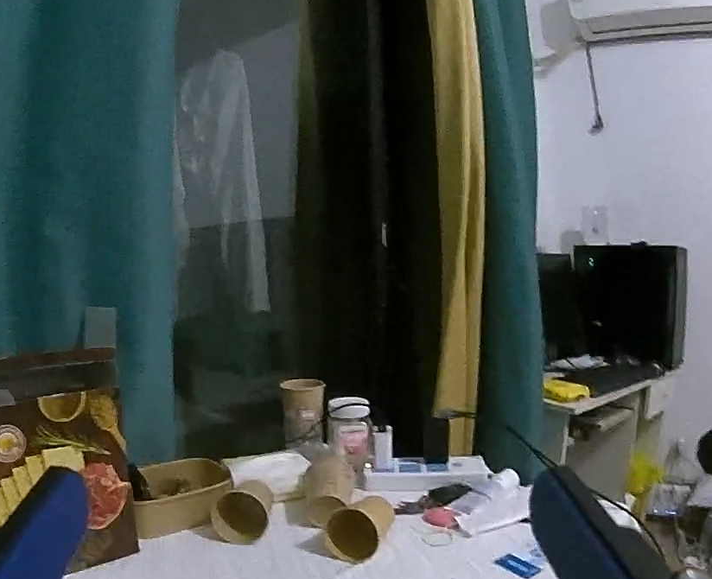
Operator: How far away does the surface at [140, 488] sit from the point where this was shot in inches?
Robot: 24.5 in
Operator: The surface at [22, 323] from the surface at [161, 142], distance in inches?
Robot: 10.6 in
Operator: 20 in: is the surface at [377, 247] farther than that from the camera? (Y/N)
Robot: Y
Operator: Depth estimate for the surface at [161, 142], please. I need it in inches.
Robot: 22.8 in
